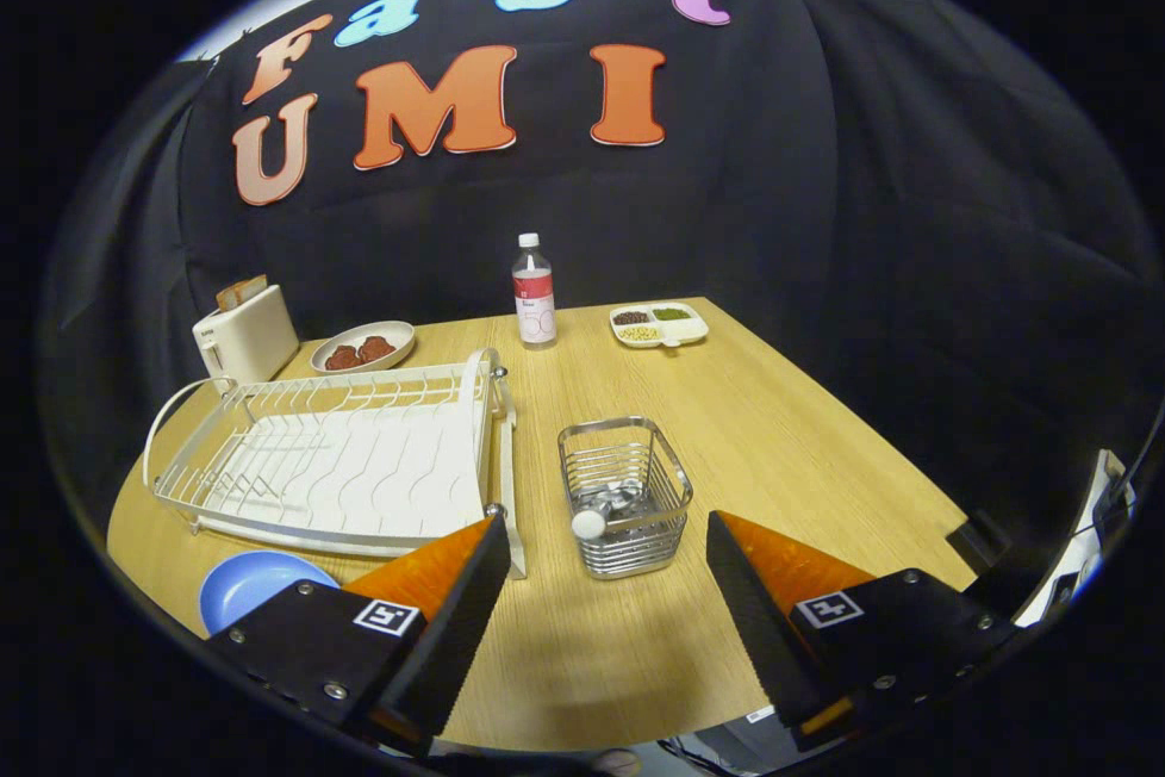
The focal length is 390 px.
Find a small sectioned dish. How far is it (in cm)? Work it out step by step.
Pixel: (667, 331)
Endpoints: (610, 324), (706, 324)
Size in pixels = 706 - 610 = 96 px
Real size ~ 15.1 cm
Distance = focal length * real size / size in pixels = 390 * 15.1 / 96 = 61.3 cm
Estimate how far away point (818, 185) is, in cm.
70.5
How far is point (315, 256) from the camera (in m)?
0.65
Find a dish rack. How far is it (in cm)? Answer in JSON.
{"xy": [334, 465], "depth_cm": 32.2}
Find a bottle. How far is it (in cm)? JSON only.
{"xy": [529, 272], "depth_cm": 50.4}
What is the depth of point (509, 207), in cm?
67.9
